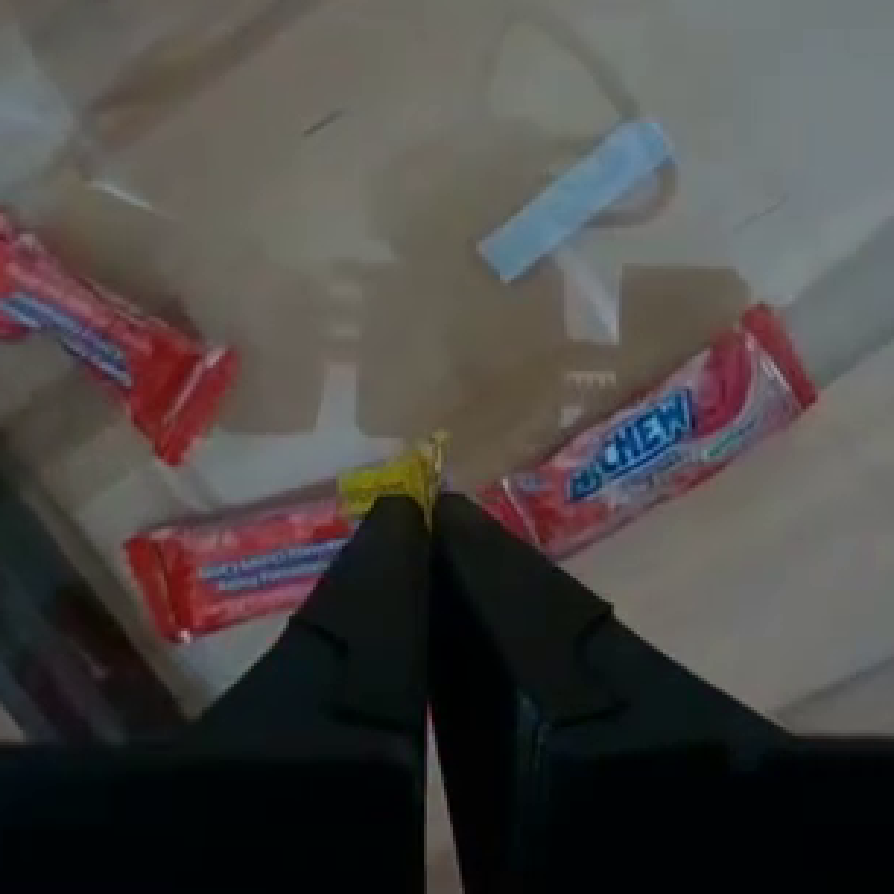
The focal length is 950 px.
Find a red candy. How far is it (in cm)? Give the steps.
Pixel: (226, 571)
Edge pixels: (235, 519), (263, 614)
Apparent size = sqrt((263 - 235)**2 + (614 - 519)**2) = 99 px
Physical size ~ 1.9 cm
Distance = focal length * physical size / apparent size = 950 * 1.9 / 99 = 18.2 cm
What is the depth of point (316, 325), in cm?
18.5
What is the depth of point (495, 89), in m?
0.174
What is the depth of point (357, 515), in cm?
17.8
